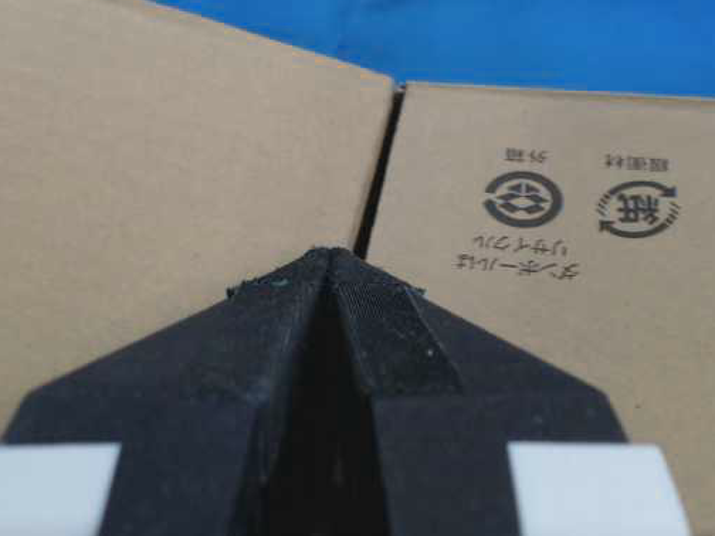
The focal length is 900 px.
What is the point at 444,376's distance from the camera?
8.7cm

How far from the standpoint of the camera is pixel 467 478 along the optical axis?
0.231 ft

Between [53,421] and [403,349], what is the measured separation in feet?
0.123

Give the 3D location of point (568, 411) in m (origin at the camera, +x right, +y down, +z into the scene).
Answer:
(0.018, 0.012, 0.077)

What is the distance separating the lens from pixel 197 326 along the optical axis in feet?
0.339

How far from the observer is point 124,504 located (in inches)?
2.61

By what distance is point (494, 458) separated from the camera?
0.072m

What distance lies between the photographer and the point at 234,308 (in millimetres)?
113

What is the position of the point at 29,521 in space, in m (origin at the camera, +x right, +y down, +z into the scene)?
(-0.024, 0.018, 0.065)

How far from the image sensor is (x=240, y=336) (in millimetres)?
100

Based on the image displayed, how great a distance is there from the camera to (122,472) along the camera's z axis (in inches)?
2.71

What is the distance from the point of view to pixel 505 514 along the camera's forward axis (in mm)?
67

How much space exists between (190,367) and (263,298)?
3.1 centimetres

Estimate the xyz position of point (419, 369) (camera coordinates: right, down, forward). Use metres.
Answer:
(0.006, 0.010, 0.089)
